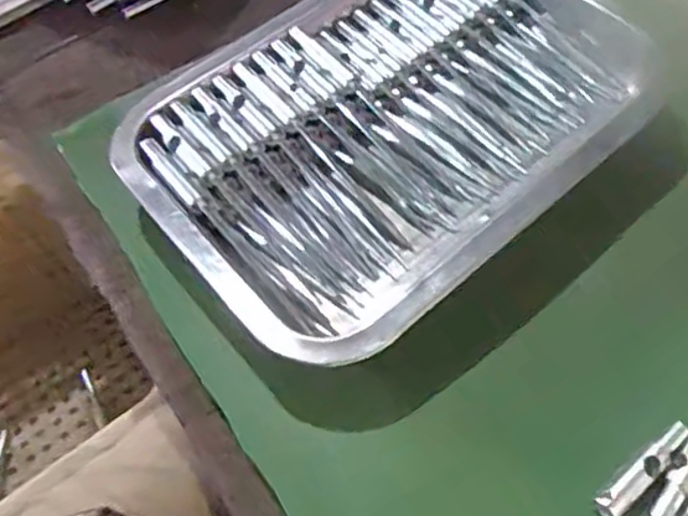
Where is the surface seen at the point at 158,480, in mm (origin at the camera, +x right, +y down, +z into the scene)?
(-102, 124, 454)

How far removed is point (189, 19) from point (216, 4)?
0.021 m

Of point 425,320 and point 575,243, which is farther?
point 575,243

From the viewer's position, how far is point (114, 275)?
1.286 feet

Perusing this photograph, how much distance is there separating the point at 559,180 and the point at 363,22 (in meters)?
0.162

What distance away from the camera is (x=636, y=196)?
362 mm

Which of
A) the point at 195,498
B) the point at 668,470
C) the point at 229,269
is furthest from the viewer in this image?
the point at 195,498

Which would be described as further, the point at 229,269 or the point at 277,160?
the point at 277,160

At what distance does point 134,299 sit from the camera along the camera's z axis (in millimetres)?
387

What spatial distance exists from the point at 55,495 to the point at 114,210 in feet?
0.614

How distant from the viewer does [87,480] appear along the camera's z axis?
0.474 m

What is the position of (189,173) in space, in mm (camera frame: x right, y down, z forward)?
(-72, -41, 368)

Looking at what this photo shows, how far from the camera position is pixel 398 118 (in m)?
0.413

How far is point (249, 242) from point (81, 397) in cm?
70.3

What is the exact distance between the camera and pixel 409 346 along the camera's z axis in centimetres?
31.5

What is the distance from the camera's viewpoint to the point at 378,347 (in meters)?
0.310

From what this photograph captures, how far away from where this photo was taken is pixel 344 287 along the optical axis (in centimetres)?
36.3

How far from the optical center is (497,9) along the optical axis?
1.378 ft

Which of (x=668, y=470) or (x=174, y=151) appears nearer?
(x=668, y=470)

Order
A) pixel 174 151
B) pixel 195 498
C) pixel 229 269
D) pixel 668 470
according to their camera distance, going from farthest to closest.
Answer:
pixel 195 498
pixel 174 151
pixel 229 269
pixel 668 470

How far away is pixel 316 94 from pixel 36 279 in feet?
2.394

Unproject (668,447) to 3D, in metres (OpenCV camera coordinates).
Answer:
(0.134, 0.078, 0.308)

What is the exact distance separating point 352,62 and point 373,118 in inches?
1.30
